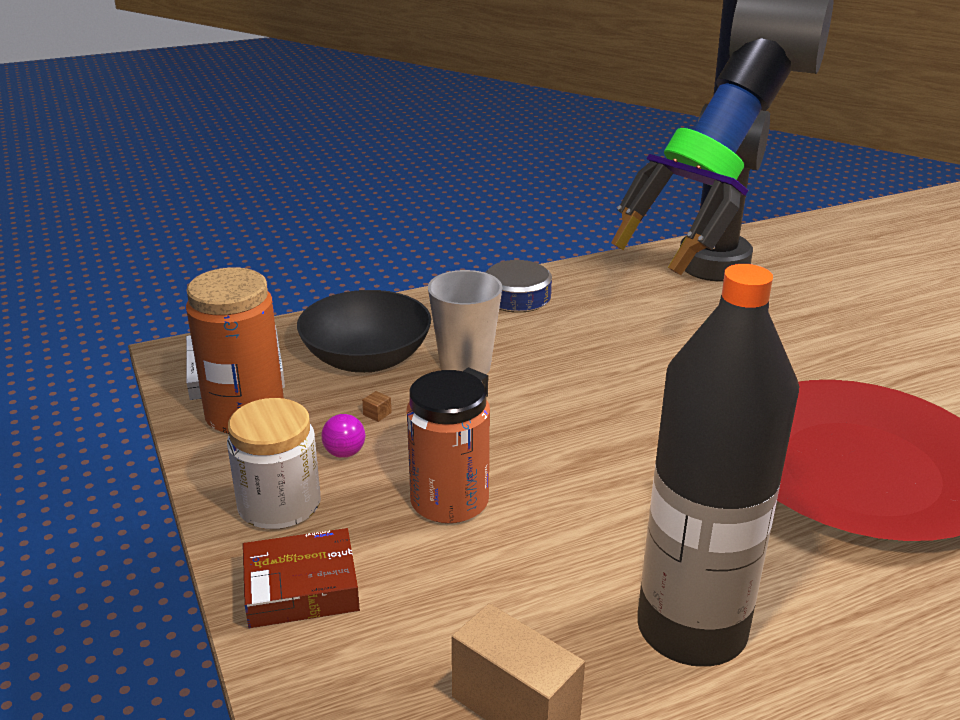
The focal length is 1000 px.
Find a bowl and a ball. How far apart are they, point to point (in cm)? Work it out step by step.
Bowl: pixel (364, 329), depth ≈ 118.0 cm
Ball: pixel (343, 435), depth ≈ 95.6 cm
Difference in the image plane ≈ 10.8 cm
Depth difference = 118.0 − 95.6 = 22.4 cm
Total distance = √(difference in the image plane² + depth difference²) = √(10.8² + 22.4²) = 24.9 cm
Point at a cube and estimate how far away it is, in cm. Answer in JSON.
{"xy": [376, 406], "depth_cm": 102.4}
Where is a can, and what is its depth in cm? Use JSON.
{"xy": [522, 285], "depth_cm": 122.2}
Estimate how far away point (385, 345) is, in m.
1.159
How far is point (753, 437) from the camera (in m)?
0.649
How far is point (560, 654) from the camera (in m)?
0.687
